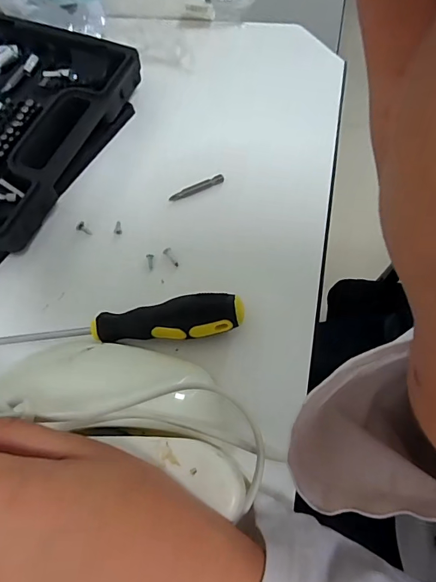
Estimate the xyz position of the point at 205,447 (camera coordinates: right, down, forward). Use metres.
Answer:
(-0.006, 0.078, 0.195)

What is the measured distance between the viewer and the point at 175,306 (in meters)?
0.286

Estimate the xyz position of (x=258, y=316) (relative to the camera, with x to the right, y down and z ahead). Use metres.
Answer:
(0.031, 0.021, 0.311)

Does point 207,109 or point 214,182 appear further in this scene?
point 207,109

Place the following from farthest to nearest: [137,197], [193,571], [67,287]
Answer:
[137,197] > [67,287] > [193,571]

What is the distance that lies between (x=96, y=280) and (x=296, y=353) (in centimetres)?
16.5

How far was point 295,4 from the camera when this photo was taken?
1.671 ft

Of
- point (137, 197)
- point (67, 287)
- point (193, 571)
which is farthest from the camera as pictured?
point (137, 197)

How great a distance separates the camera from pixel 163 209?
1.170ft

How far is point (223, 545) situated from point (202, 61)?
1.367 feet

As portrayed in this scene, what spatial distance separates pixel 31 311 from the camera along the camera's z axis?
32.6 centimetres

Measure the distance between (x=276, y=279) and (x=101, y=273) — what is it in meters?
0.137

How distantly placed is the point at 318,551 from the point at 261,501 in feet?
0.144

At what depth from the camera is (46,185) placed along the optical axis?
34.1 cm

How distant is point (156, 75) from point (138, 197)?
0.143 m

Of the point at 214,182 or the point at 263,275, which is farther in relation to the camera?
the point at 214,182

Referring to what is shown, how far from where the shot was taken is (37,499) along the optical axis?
13.5cm

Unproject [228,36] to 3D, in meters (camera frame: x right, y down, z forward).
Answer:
(0.012, -0.244, 0.439)

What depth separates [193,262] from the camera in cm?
33.1

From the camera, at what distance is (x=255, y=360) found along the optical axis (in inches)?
11.73

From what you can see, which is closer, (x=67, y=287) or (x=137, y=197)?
(x=67, y=287)

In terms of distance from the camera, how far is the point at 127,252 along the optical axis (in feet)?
1.112

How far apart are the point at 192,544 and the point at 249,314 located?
0.184 m
